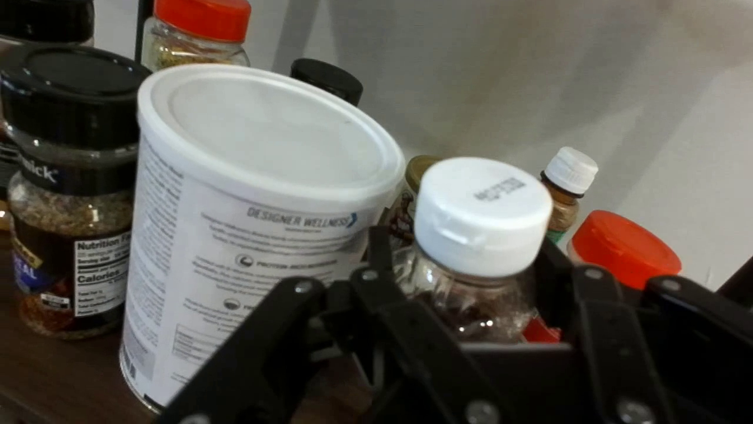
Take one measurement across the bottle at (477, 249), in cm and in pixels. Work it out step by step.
True size ≈ 3.8 cm
Edges: (416, 240), (533, 259)
Size in pixels = √((533 − 416)² + (259 − 240)²) = 119 px
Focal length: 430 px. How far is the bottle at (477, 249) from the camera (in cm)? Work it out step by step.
Distance = focal length × true size / size in pixels = 430 × 3.8 / 119 = 13.7 cm
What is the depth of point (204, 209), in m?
0.14
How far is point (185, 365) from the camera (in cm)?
17.9
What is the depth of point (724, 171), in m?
0.43
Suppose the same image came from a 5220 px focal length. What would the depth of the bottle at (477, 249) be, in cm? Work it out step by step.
Distance = focal length × true size / size in pixels = 5220 × 3.8 / 119 = 166.7 cm
